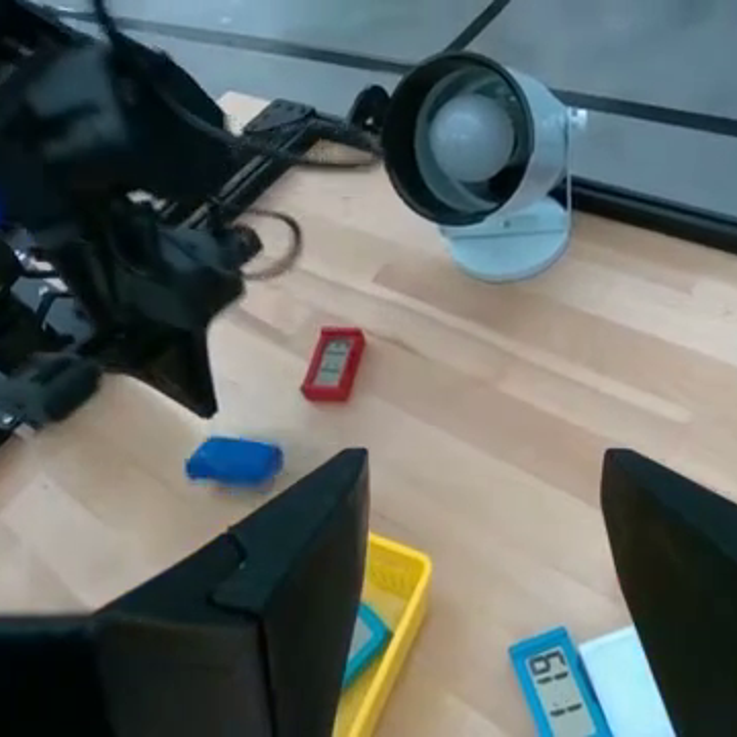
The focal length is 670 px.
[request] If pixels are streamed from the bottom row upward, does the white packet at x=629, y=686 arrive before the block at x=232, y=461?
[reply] yes
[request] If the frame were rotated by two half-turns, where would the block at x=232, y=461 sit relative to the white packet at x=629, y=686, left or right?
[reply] left
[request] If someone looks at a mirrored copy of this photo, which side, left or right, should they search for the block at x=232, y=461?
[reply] right
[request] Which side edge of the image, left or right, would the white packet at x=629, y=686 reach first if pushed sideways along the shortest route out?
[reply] right
